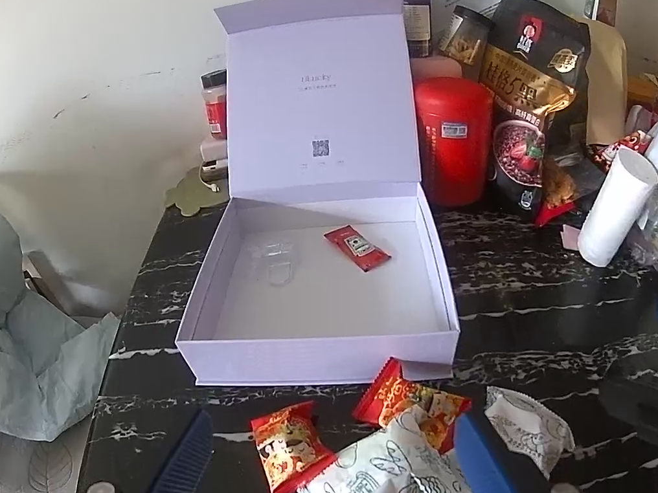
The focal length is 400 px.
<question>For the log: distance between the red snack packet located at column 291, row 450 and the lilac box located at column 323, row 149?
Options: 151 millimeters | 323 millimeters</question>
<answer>323 millimeters</answer>
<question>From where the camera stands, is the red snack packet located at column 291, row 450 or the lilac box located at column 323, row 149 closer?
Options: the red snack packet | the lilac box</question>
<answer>the red snack packet</answer>
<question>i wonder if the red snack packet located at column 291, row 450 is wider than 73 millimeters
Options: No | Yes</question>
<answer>No</answer>
